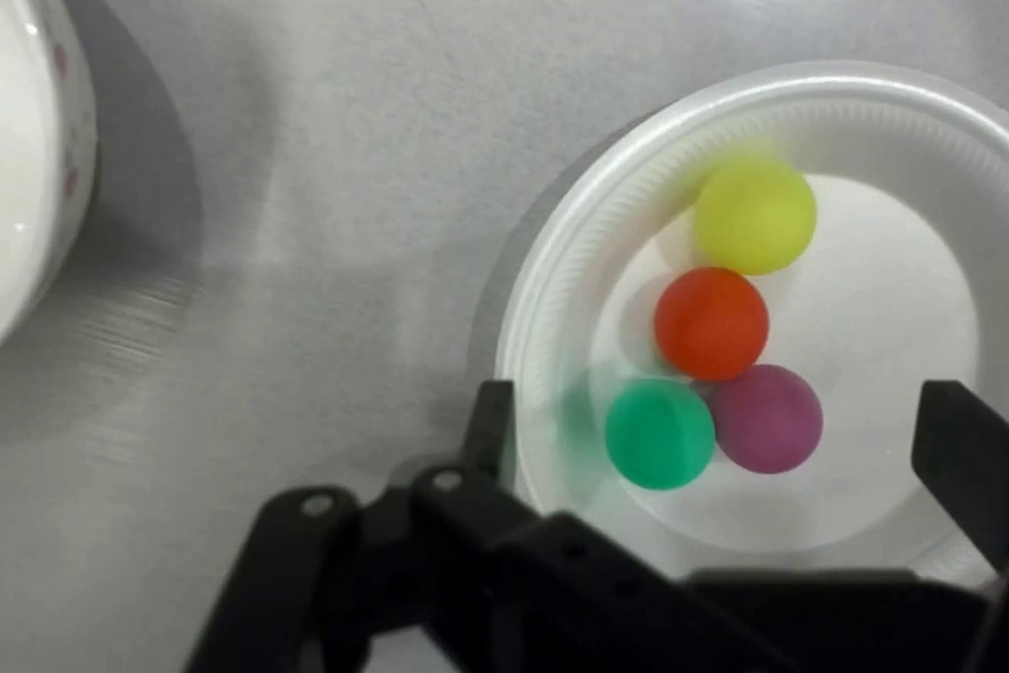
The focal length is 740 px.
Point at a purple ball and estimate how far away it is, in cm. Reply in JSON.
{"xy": [774, 419], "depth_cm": 25.7}
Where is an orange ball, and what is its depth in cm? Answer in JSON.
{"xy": [713, 325], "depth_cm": 25.1}
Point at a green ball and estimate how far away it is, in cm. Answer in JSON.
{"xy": [657, 435], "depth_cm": 25.7}
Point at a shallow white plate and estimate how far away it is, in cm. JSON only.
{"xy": [1006, 228], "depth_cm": 26.6}
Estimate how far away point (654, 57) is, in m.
0.258
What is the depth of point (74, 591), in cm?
29.5
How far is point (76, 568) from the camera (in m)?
0.292
